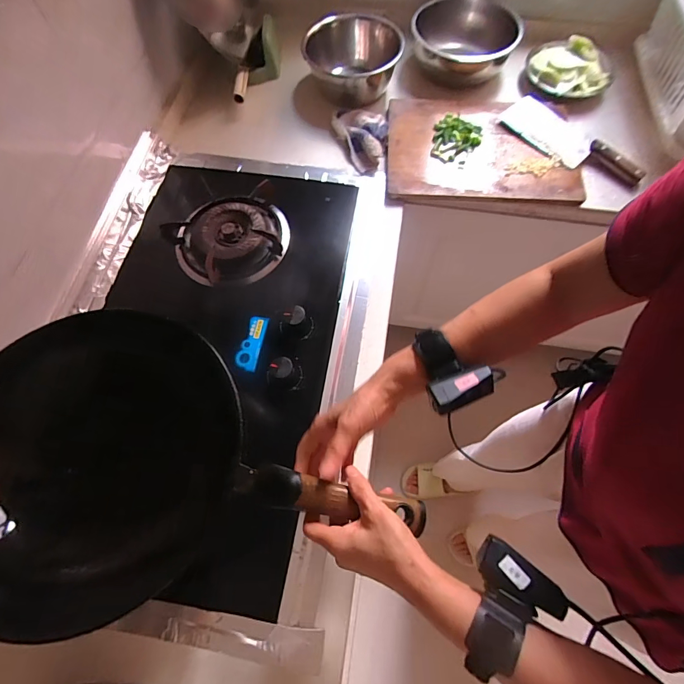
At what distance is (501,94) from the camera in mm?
902

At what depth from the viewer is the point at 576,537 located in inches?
18.01

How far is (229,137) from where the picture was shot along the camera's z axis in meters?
0.841

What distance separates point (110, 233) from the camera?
709mm

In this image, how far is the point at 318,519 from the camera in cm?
38.2

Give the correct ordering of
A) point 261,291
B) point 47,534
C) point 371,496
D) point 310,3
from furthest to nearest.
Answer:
point 310,3 > point 261,291 > point 47,534 > point 371,496

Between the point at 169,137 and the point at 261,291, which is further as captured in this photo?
the point at 169,137

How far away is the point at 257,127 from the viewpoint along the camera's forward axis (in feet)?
2.752

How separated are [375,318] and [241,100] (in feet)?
1.955

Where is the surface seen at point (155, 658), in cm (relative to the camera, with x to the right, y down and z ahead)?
(-28.5, 48.3, 57.8)

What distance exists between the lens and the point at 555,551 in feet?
1.852

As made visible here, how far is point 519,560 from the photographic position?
320 millimetres

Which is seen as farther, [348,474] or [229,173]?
[229,173]

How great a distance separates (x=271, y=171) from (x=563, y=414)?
70.4cm

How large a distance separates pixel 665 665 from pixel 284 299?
2.377 feet

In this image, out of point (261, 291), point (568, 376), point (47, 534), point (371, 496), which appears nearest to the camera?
point (371, 496)

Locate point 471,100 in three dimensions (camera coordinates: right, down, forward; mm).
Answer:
(307, -571, 896)

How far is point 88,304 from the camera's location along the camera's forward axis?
2.170 ft

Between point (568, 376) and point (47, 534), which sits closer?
point (47, 534)

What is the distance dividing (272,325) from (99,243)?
0.355 metres

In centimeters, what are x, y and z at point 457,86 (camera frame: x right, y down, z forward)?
(26.9, -59.4, 88.1)

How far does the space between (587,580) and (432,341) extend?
416 mm

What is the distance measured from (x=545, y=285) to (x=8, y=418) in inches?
25.48
